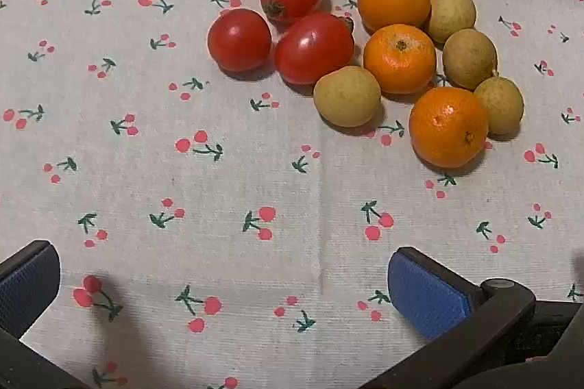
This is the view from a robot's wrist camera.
**Quick one: is the smaller tan-yellow fruit @ [345, 95] under 1.7 cm wide? Reply YES or NO.**
NO

**Compute the depth of the smaller tan-yellow fruit @ [345, 95] in camera coordinates. A rough figure will do. Tell me briefly.**
Somewhere near 21 cm.

**how wide would u say the red tomato @ [318, 42] is
A rough figure will do. Tell me briefly.**
Roughly 4 cm.

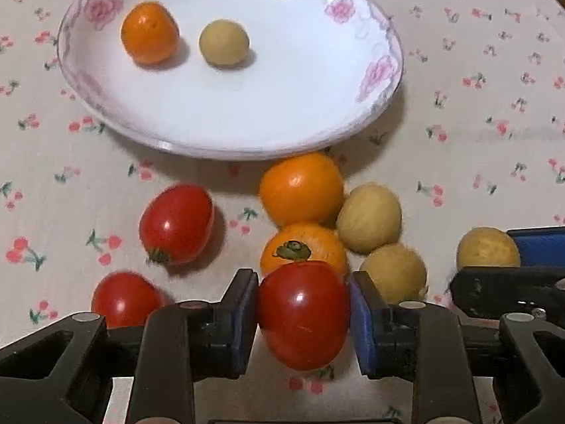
**Quick one: is the orange @ [306, 186] under 2 cm wide? Reply YES or NO.**
NO

**Compute the depth of the orange @ [306, 186] in camera coordinates. A rough figure will do. Tell me briefly.**
Somewhere near 20 cm.

